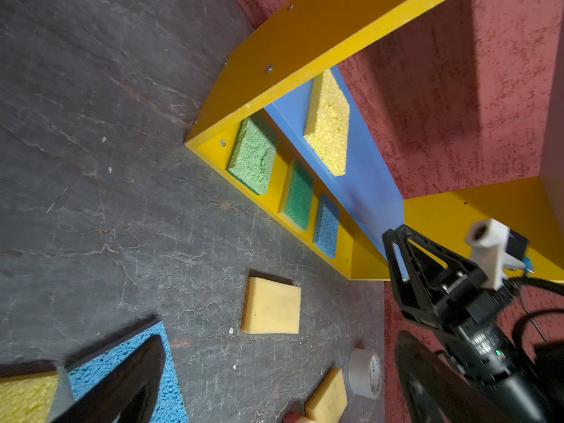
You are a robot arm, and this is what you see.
**Question:** I'd like to know which is nearer the camera: the tape roll at (365, 374) or the spot at pixel (115, 38).
[A] the tape roll at (365, 374)
[B] the spot at pixel (115, 38)
**Answer:** [B] the spot at pixel (115, 38)

**Question:** I'm wondering how far the tape roll at (365, 374) is from the spot at pixel (452, 358).
[A] 358 mm
[B] 198 mm
**Answer:** [A] 358 mm

**Question:** Is the spot at pixel (239, 325) farther from the camera than the spot at pixel (540, 224), or is it the other way around?
[A] the spot at pixel (239, 325)
[B] the spot at pixel (540, 224)
**Answer:** [B] the spot at pixel (540, 224)

**Question:** From the camera, how far is the spot at pixel (232, 112)?
[A] 121 mm
[B] 510 mm
[C] 249 mm
**Answer:** [C] 249 mm

**Question:** How far apart are the spot at pixel (471, 315) and the spot at pixel (153, 82) in real space, point to point?
[A] 801 mm
[B] 208 mm
[C] 408 mm
**Answer:** [C] 408 mm

**Question:** Does the spot at pixel (153, 82) or the spot at pixel (452, 358) sit farther from the camera?
[A] the spot at pixel (452, 358)
[B] the spot at pixel (153, 82)
**Answer:** [B] the spot at pixel (153, 82)

